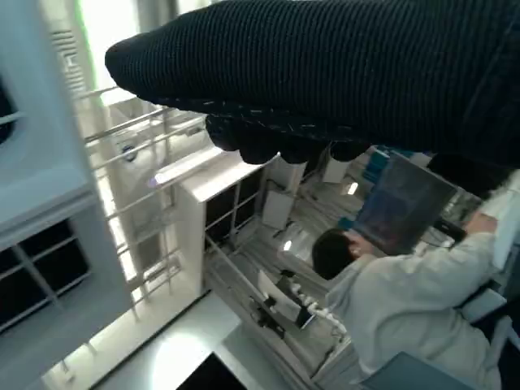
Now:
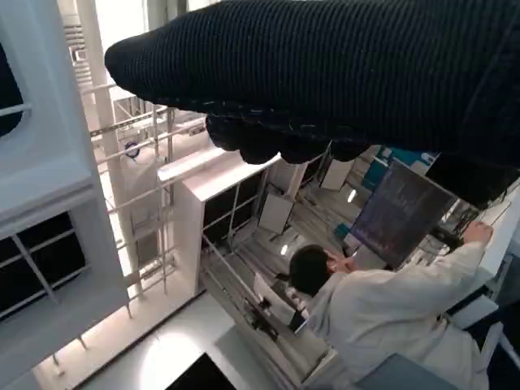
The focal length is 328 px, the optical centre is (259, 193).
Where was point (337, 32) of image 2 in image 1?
on the gripper
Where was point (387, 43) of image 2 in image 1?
on the gripper
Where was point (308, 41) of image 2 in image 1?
on the gripper
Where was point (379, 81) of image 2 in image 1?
on the gripper
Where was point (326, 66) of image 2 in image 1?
on the gripper
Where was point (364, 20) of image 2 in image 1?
on the gripper
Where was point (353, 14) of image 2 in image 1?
on the gripper
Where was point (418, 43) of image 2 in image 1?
on the gripper
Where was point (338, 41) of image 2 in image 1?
on the gripper
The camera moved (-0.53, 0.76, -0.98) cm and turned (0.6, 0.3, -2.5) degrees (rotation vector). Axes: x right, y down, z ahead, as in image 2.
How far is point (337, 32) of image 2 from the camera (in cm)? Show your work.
Same point in image 1: it moves with the camera, so can't triangulate
Depth ≈ 5.8 cm
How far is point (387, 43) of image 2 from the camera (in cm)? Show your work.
Same point in image 1: it moves with the camera, so can't triangulate
Depth ≈ 5.5 cm
